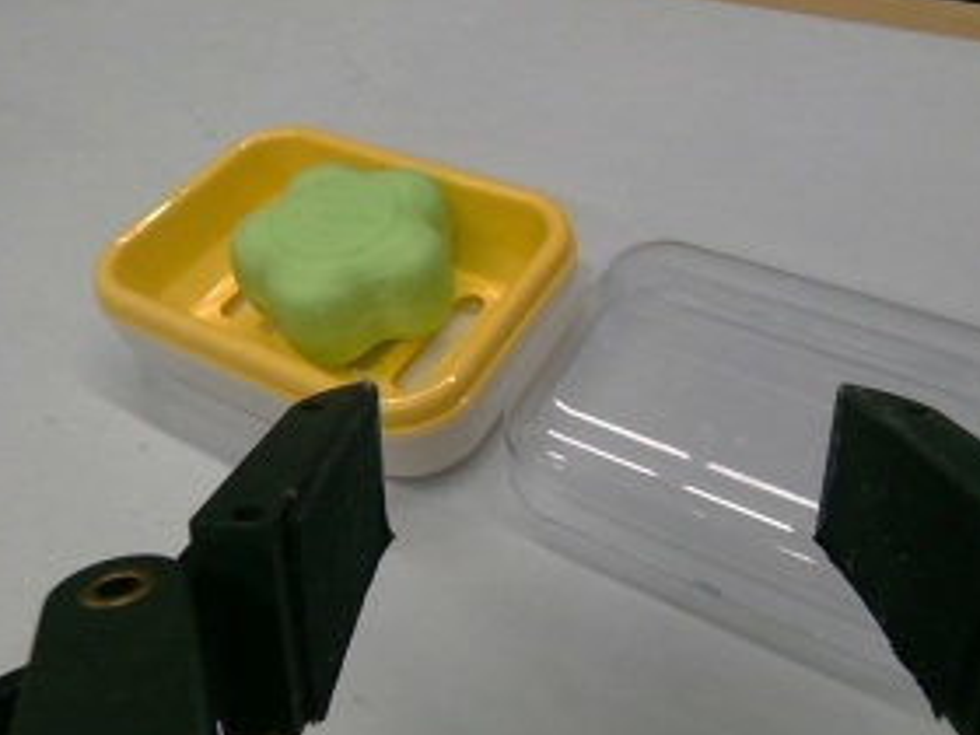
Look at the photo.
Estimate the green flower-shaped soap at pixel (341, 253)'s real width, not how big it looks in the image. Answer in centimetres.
around 6.0 cm

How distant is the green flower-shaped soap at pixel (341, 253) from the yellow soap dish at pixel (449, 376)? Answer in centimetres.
around 4.7 cm

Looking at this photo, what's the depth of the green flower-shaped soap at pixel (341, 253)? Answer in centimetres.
around 20.4 cm

